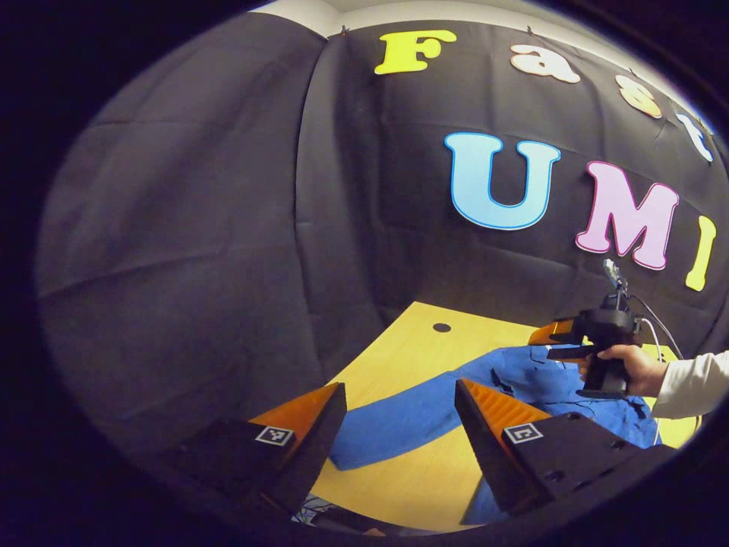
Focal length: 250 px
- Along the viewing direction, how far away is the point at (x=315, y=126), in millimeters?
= 632
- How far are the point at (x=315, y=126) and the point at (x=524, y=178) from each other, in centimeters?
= 65.0
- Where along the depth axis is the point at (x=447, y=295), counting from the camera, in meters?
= 0.773
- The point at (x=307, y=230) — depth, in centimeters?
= 74.9
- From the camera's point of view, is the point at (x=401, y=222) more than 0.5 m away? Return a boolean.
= true
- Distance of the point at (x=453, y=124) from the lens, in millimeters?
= 533
